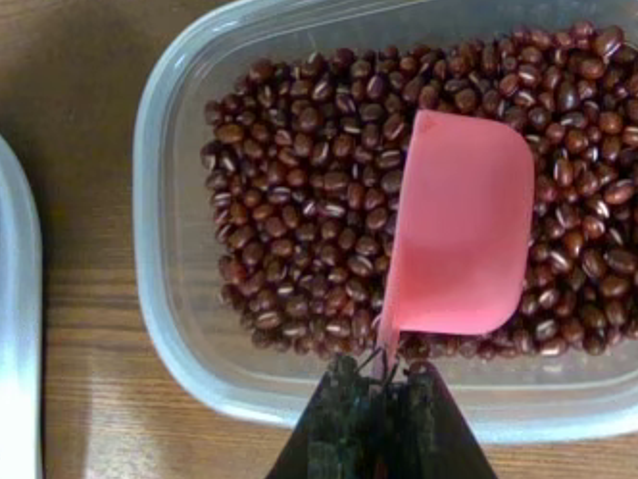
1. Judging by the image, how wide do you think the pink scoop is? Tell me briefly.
The pink scoop: about 0.024 m.
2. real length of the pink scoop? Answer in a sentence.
I make the pink scoop about 0.039 m.
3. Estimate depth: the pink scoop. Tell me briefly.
About 0.111 m from the camera.
